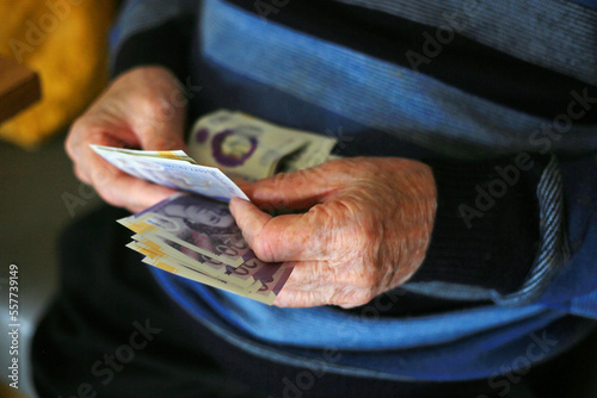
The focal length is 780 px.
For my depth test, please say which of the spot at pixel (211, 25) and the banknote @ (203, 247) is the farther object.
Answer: The spot at pixel (211, 25).
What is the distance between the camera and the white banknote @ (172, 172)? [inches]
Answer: 18.6 inches.
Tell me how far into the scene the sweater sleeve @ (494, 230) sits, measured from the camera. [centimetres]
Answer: 49.4 centimetres.
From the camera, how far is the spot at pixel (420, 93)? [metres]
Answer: 0.532 metres.
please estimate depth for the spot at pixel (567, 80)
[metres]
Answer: 0.522 metres.
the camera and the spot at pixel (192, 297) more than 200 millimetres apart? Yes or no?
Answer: Yes.
